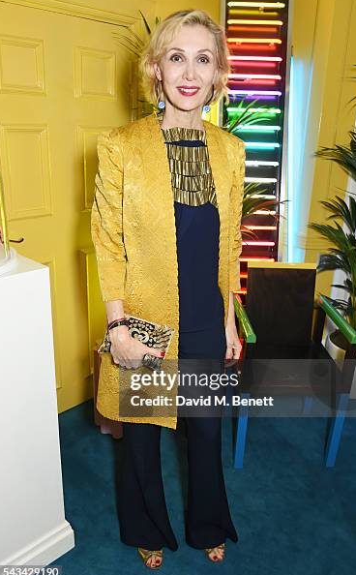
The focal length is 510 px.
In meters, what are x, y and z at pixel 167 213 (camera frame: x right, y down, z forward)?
(-0.03, -0.21, 1.45)

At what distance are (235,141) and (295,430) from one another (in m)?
1.62

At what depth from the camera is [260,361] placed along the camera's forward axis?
243 cm

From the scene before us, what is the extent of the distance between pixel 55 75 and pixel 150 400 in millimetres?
1519

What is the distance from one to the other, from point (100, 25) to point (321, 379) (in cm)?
196

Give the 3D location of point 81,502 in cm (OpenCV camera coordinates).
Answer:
(-40, 89, 211)

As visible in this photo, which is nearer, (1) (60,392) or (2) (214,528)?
(2) (214,528)

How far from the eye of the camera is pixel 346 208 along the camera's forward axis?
9.47 ft

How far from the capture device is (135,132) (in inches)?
58.0

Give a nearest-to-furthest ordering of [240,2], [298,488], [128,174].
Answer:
1. [128,174]
2. [298,488]
3. [240,2]

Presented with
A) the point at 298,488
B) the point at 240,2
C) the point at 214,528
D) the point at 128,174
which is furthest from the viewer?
the point at 240,2

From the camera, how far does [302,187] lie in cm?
309

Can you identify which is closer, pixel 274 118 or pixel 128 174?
pixel 128 174

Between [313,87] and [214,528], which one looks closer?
[214,528]

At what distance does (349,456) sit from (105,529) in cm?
120

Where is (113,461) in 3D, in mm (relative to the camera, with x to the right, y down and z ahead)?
(-297, 801, 2372)

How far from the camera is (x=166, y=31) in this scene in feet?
4.55

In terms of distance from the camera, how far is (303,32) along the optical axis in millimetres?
2940

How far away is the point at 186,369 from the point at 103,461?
0.98m

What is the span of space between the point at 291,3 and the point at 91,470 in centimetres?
252

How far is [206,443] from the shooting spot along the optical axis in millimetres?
1696

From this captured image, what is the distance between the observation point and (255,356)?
8.08 ft

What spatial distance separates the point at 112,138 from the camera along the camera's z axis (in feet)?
4.73
